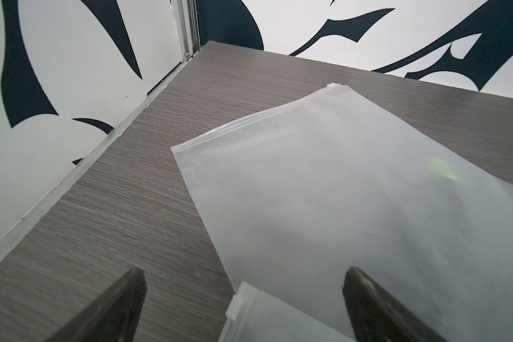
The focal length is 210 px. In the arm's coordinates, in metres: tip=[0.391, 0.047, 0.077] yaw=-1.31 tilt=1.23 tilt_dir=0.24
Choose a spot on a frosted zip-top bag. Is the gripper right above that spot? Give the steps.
Frosted zip-top bag: at (340, 208)
Going straight down, the gripper lands at: (236, 307)
Offset right in the image ≈ 0.091 m
Offset up in the image ≈ 0.070 m
Image right, in the arm's axes = (cos(yaw), sin(yaw)) = (cos(-1.31), sin(-1.31)) = (0.258, -0.966)
Image up, in the arm's axes = (-sin(yaw), cos(yaw)) = (0.966, 0.258)
Move = offset right × image right + offset up × image up = 0.091 × (0.258, -0.966) + 0.070 × (0.966, 0.258) = (0.091, -0.070) m
New position = tip + move = (0.391, 0.047) + (0.091, -0.070) = (0.482, -0.023) m
Length of the move = √(0.091² + (-0.070)²) = 0.115 m
Lined up (within 0.02 m)? 0.115 ≥ 0.02, so no
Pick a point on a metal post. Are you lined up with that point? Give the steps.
Metal post: at (186, 17)
Going straight down, the gripper lands at: (236, 307)
Offset right in the image ≈ -0.100 m
Offset up in the image ≈ 0.427 m
Image right, in the arm's axes = (cos(yaw), sin(yaw)) = (cos(-1.31), sin(-1.31)) = (0.258, -0.966)
Image up, in the arm's axes = (-sin(yaw), cos(yaw)) = (0.966, 0.258)
Move = offset right × image right + offset up × image up = -0.100 × (0.258, -0.966) + 0.427 × (0.966, 0.258) = (0.387, 0.207) m
New position = tip + move = (0.391, 0.047) + (0.387, 0.207) = (0.778, 0.254) m
Length of the move = √(0.387² + 0.207²) = 0.439 m
Lined up (within 0.02 m)? 0.439 ≥ 0.02, so no
